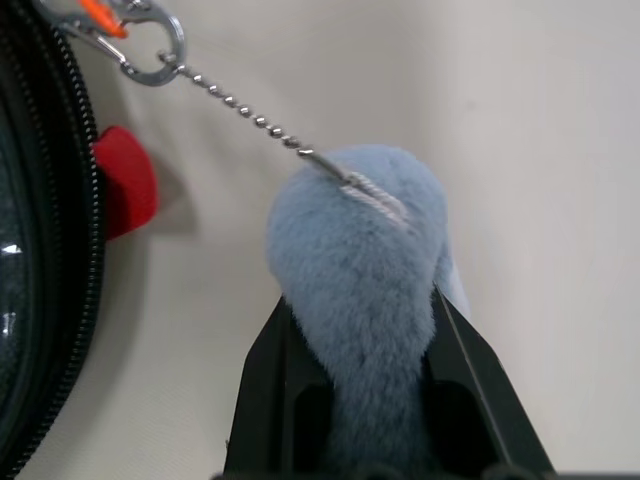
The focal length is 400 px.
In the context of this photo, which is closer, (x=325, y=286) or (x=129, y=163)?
(x=325, y=286)

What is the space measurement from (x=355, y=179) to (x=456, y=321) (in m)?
0.032

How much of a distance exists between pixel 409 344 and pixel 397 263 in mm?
13

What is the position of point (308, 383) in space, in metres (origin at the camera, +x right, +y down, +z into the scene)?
(0.000, 0.023, 0.060)

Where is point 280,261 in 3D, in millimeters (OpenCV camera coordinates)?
(-5, 5, 72)

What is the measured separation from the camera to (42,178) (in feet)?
0.292

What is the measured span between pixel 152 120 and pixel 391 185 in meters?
0.068

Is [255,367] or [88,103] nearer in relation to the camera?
[255,367]

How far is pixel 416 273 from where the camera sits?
6.8 centimetres

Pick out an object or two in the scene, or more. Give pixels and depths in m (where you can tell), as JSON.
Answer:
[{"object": "bead chain", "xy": [241, 110]}, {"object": "fluffy grey-white charm", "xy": [351, 220], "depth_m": 0.067}, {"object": "clip", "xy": [150, 44]}]

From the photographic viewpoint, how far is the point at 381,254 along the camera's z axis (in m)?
0.066

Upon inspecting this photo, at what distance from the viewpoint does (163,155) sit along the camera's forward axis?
0.107 m

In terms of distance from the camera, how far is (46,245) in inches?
3.53

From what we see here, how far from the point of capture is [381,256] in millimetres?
66

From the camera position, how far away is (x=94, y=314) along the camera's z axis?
0.100m

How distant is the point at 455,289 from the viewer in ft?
0.309

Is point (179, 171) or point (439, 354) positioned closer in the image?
point (439, 354)
